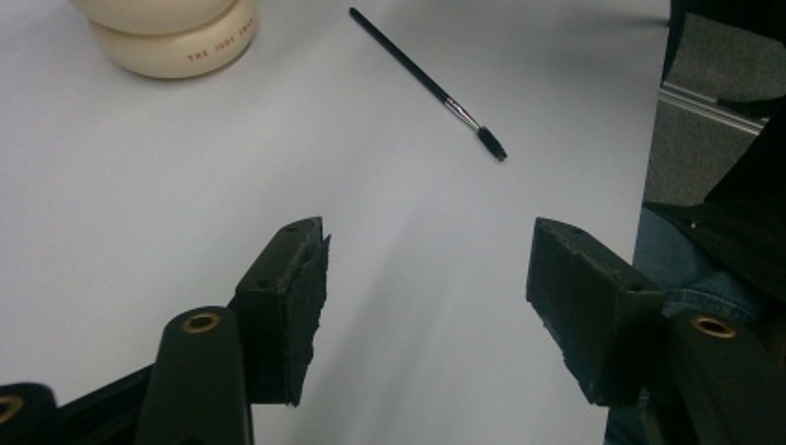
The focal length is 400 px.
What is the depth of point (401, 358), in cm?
19.3
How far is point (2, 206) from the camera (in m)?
0.214
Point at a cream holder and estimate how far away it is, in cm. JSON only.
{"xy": [184, 54], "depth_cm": 24.2}
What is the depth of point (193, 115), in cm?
25.1
